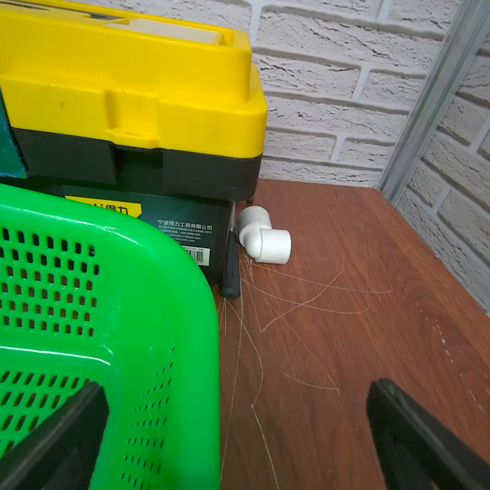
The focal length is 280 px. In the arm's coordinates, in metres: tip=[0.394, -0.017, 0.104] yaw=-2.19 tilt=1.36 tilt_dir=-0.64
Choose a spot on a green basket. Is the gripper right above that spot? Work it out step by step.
Green basket: at (25, 293)
Going straight down, the gripper lands at: (224, 482)
Gap right in the image: about -0.128 m
Gap up in the image: about 0.068 m
Image right, in the arm's axes = (cos(yaw), sin(yaw)) = (cos(-2.19), sin(-2.19)) = (-0.580, -0.814)
Image up, in the arm's axes = (-sin(yaw), cos(yaw)) = (0.814, -0.580)
Move = gap right * image right + gap up * image up = -0.128 * (-0.580, -0.814) + 0.068 * (0.814, -0.580) = (0.130, 0.065) m
Target = tip + move = (0.394, -0.017) + (0.130, 0.065) = (0.524, 0.048) m
Length of the move = sqrt(0.130^2 + 0.065^2) = 0.145 m
Lined up (within 0.02 m)? 0.145 >= 0.02, so no
